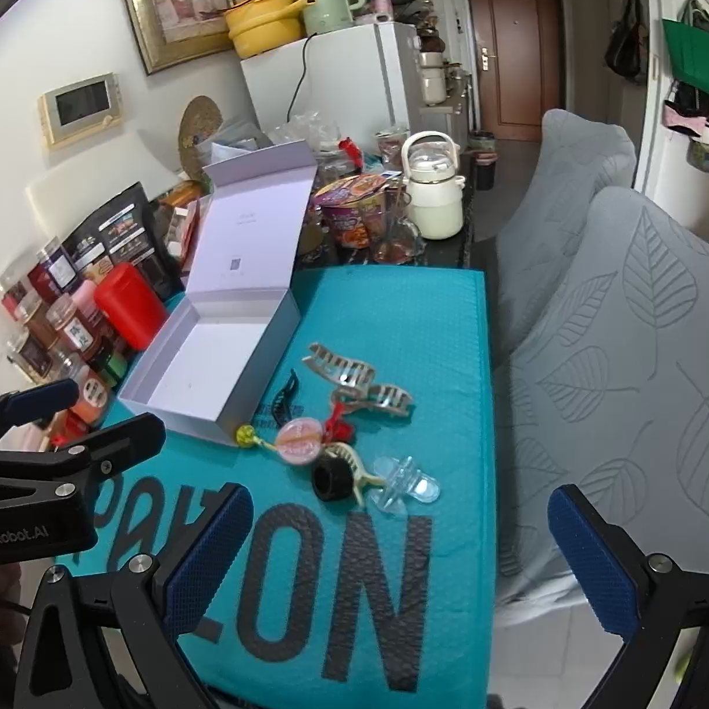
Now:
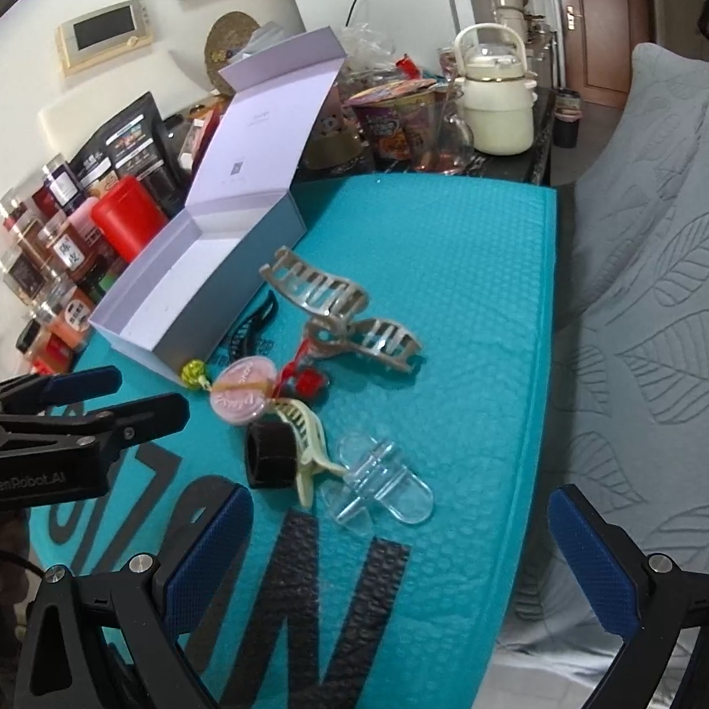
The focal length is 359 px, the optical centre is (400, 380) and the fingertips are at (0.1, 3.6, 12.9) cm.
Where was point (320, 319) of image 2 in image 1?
[347, 389]
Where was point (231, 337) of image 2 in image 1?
[270, 406]
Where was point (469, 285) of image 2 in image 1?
[432, 353]
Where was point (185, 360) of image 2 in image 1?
[237, 426]
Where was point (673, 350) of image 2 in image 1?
[571, 375]
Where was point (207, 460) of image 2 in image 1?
[272, 493]
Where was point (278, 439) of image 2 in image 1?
[339, 467]
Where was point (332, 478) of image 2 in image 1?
[373, 487]
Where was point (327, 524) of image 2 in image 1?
[376, 515]
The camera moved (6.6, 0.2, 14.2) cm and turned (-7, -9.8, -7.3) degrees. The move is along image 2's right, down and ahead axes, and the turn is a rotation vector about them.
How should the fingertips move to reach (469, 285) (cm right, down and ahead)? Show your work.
Match in image 1: (432, 353)
Lens distortion: small
With the camera's turn undone = (432, 353) rotated by (7, 9.8, 7.3) degrees = (503, 315)
Disparity in x = 503 − 469 = 34 px
Pixels from centre = 503 − 400 = 103 px
Depth = (focal length × move right − pixels from centre × move ahead) ÷ disparity = (359 × 6.6 − 103 × 14.2) ÷ 34 = (2369.4 − 1462.6) ÷ 34 = 906.8 ÷ 34 = 26.7 cm
Right of the camera ≈ 5.3 cm
Down from the camera ≈ -7.4 cm
From the fingertips = (right, down, depth) − fingertips = (5.3, -7.4, 26.7) − (0.1, 3.6, 12.9) = (5.2, -11.0, 13.8) cm
If I closed now, would that point be between the fingertips? no
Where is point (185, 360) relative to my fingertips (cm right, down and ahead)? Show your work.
Match in image 1: (237, 426)
Lens distortion: too large to triangulate
Estimated depth ≈ 28.2 cm
Right of the camera ≈ -19.4 cm
Down from the camera ≈ -1.8 cm
From the fingertips = (right, down, depth) − fingertips = (-19.4, -1.8, 28.2) − (0.1, 3.6, 12.9) = (-19.5, -5.4, 15.3) cm
If I closed now, would that point be between the fingertips? no
